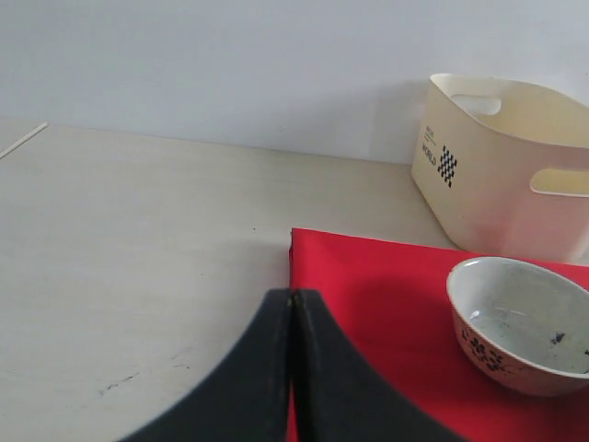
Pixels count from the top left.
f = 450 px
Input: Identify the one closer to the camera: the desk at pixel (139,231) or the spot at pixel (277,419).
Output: spot at pixel (277,419)
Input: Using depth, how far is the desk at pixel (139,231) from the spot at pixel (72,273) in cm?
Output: 7.7
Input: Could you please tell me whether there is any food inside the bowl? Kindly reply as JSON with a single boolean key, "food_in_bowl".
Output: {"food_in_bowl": false}
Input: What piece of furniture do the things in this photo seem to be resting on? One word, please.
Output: Table
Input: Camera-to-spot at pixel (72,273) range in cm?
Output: 38.7
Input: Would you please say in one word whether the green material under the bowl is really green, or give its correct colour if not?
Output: Red
